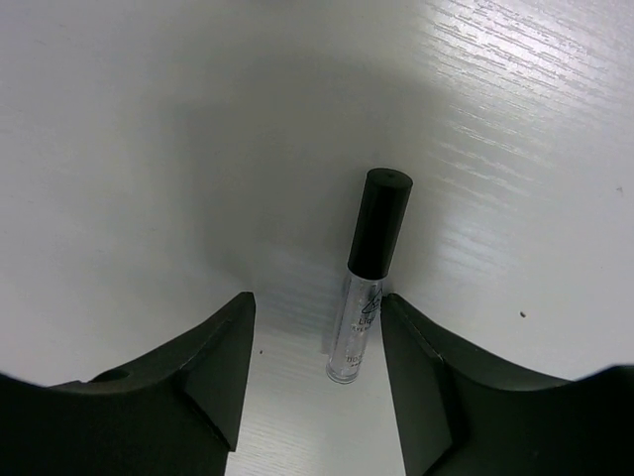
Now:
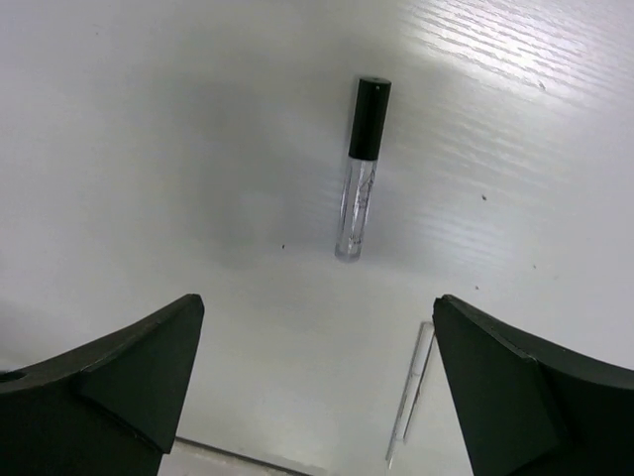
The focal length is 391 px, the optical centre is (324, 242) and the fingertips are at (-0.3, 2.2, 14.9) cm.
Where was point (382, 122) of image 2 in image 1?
[398, 231]
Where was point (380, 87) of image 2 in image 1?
[396, 192]
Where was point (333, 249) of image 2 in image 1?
[324, 365]
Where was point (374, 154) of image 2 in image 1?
[384, 272]
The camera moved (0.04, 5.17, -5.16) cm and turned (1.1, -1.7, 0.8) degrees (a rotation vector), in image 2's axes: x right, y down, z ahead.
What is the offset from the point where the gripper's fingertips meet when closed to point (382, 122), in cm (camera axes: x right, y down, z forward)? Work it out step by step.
Match in image 1: (398, 231)
Lens distortion: small
With the camera's turn undone = (398, 231) rotated by (-1.1, 1.7, -0.8) degrees = (410, 237)
Shift in y = 237 - 122 = 115 px
Pixels from centre = 237 - 242 = -5 px
Depth = (focal length · move down - pixels from centre · move ahead) / shift = (391 · 5.17 - (-5) · (-5.16)) / 115 = (2021.47 - 25.8) / 115 = 1995.67 / 115 = 17.4 cm
Right of the camera = (x - centre x) · depth / focal length = (382 - 324) · 17.4 / 391 = 2.6 cm
Down from the camera = (y - centre y) · depth / focal length = (122 - 242) · 17.4 / 391 = -5.3 cm
Offset = (right, down, depth) - fingertips = (2.6, -5.3, 17.4) - (-0.3, 2.2, 14.9) = (2.9, -7.5, 2.5) cm
If I closed now, would that point be between the fingertips? no
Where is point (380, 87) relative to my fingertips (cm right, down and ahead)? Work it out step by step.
Match in image 1: (396, 192)
Lens distortion: small
With the camera's turn undone = (396, 192) rotated by (-1.1, 1.7, -0.8) degrees = (407, 198)
Shift in y = 198 - 87 = 111 px
Pixels from centre = 198 - 242 = -44 px
Depth = (focal length · move down - pixels from centre · move ahead) / shift = (391 · 5.17 - (-44) · (-5.16)) / 111 = (2021.47 - 227.04) / 111 = 1794.43 / 111 = 16.2 cm
Right of the camera = (x - centre x) · depth / focal length = (380 - 324) · 16.2 / 391 = 2.3 cm
Down from the camera = (y - centre y) · depth / focal length = (87 - 242) · 16.2 / 391 = -6.4 cm
Offset = (right, down, depth) - fingertips = (2.3, -6.4, 16.2) - (-0.3, 2.2, 14.9) = (2.6, -8.6, 1.3) cm
If I closed now, would that point be between the fingertips? no
